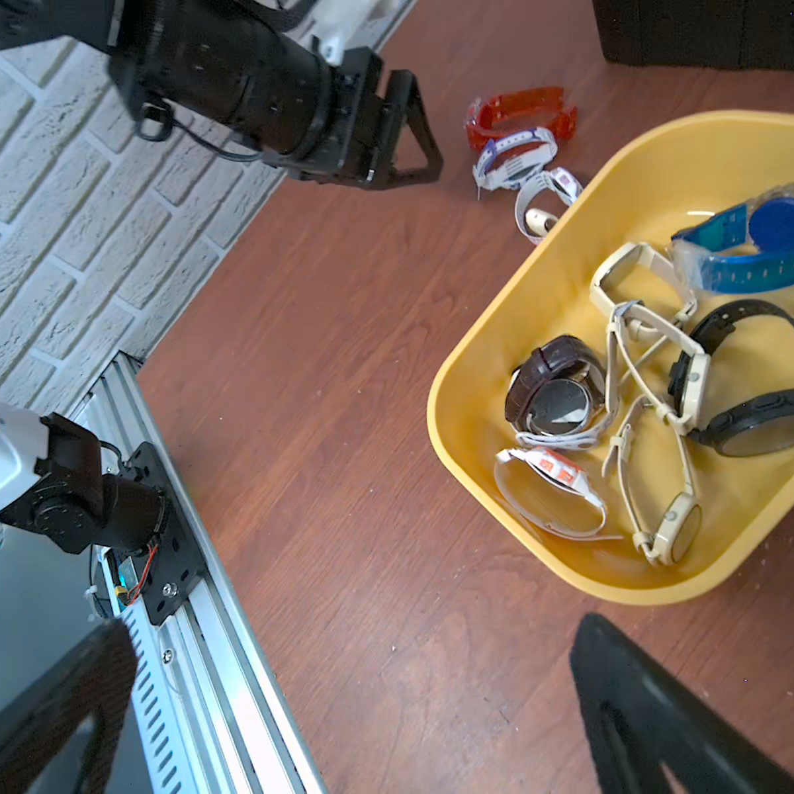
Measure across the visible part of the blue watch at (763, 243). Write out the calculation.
Real span ≈ 5.4 cm
Opposite edges: (744, 201), (783, 286)
Span in pixels = sqrt((783 - 744)^2 + (286 - 201)^2) = 94 px
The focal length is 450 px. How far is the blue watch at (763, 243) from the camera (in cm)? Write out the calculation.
Depth = focal length * real span / span in pixels = 450 * 5.4 / 94 = 25.9 cm
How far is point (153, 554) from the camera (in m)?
0.433
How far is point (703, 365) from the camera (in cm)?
22.7
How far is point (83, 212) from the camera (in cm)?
56.4
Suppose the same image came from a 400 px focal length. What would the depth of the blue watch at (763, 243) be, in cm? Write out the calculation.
Depth = focal length * real span / span in pixels = 400 * 5.4 / 94 = 23.0 cm
